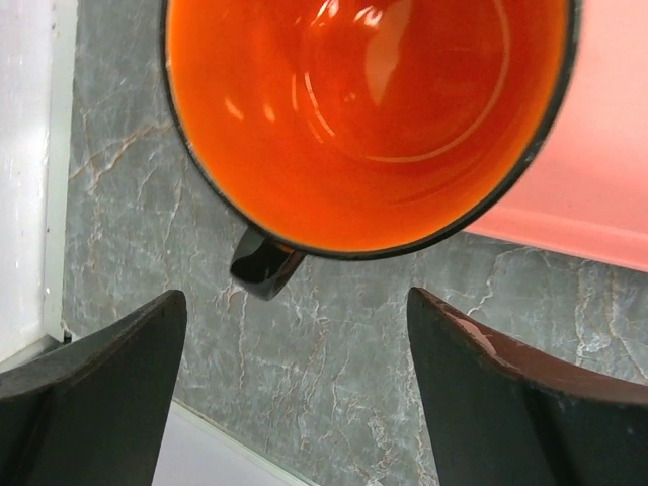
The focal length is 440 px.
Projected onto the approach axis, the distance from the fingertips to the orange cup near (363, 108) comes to 68 millimetres.
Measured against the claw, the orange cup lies right.
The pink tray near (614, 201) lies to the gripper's right.
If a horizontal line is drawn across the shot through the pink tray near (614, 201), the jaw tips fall below it.
